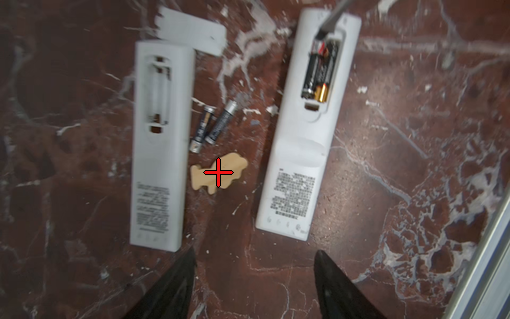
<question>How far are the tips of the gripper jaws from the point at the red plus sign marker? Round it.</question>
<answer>Roughly 9 centimeters</answer>
